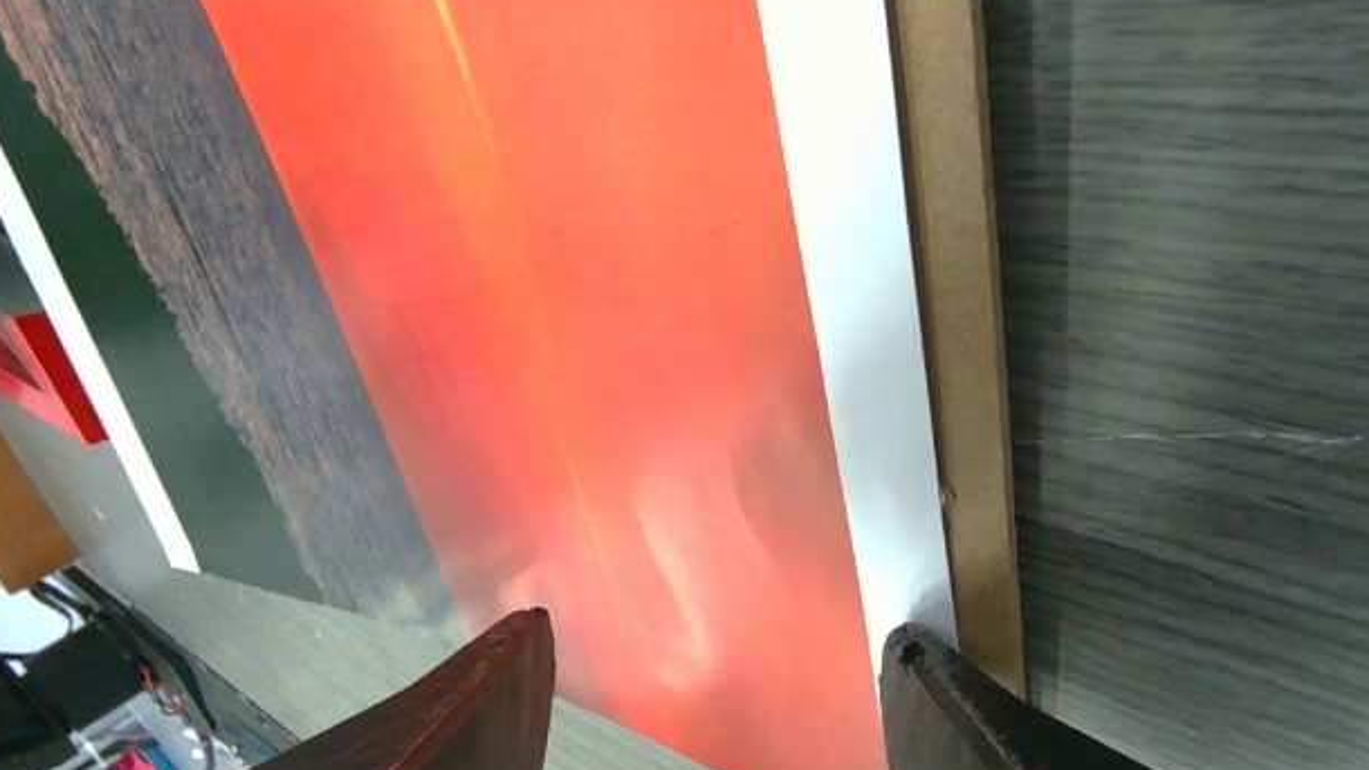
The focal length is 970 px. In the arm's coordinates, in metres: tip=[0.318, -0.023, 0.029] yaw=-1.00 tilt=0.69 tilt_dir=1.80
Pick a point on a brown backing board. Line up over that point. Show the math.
Brown backing board: at (954, 310)
Where the gripper would land: (779, 583)
Gap right in the picture ≈ 0.025 m
Gap up in the picture ≈ 0.058 m
Picture right, in the arm's axes = (cos(yaw), sin(yaw)) = (cos(-1.00), sin(-1.00)) = (0.540, -0.841)
Picture up, in the arm's axes = (-sin(yaw), cos(yaw)) = (0.841, 0.540)
Move = gap right · picture right + gap up · picture up = 0.025 · (0.540, -0.841) + 0.058 · (0.841, 0.540) = (0.062, 0.010) m
Target = tip + move = (0.318, -0.023) + (0.062, 0.010) = (0.380, -0.013) m
Length of the move = √(0.062² + 0.010²) = 0.063 m
Lined up to begin with (within 0.02 m)? 0.063 ≥ 0.02, so no
